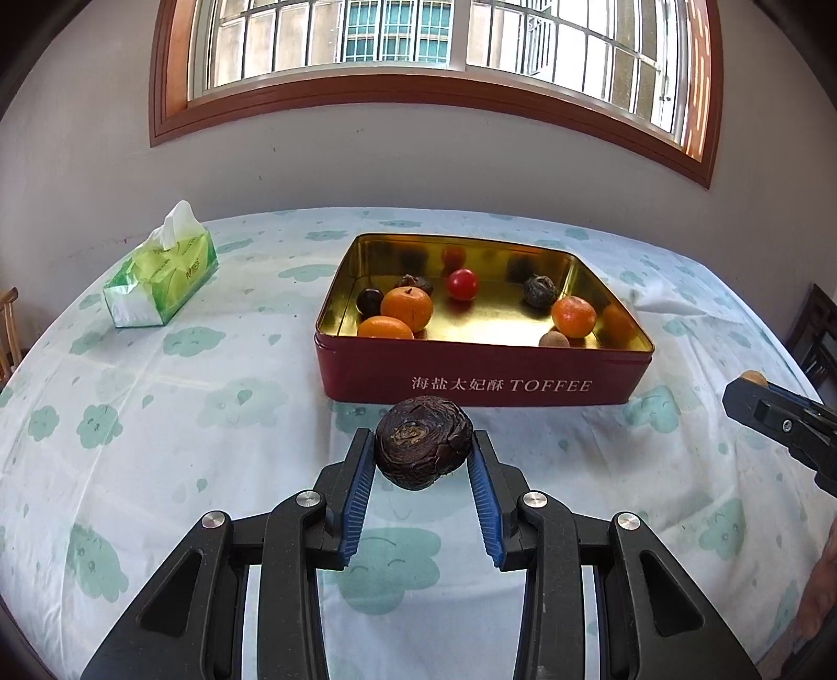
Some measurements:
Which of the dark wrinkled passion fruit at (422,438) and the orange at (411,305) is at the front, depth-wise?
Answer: dark wrinkled passion fruit
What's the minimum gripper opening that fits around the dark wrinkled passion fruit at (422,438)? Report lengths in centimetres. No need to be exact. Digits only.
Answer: 4
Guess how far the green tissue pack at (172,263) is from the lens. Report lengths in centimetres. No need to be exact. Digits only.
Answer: 26
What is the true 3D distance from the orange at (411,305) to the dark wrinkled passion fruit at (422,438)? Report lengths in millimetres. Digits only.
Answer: 150
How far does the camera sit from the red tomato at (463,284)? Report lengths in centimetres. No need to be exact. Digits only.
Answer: 29
